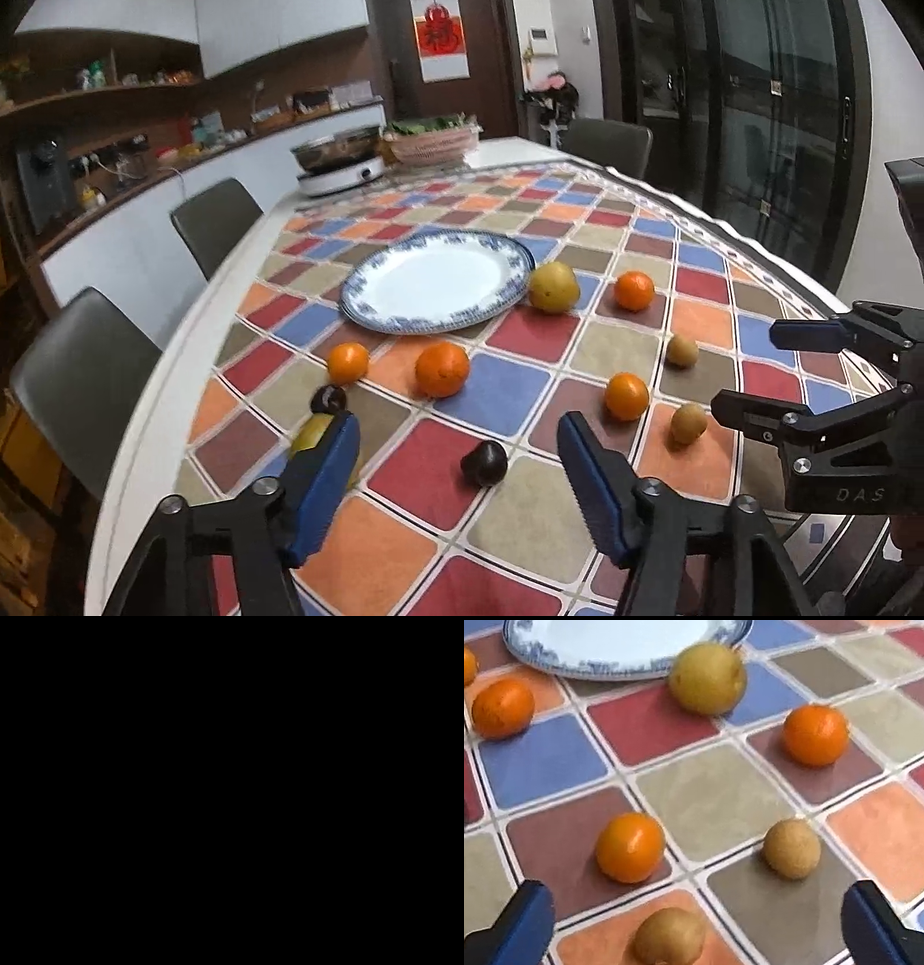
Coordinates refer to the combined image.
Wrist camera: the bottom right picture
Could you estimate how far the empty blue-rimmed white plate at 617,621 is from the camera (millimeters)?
391mm.

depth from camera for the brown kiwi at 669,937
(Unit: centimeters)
16.9cm.

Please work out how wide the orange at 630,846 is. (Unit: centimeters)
3.1cm.

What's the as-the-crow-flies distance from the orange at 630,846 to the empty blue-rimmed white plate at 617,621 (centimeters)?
25.7cm.

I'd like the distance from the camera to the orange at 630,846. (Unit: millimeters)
196mm.

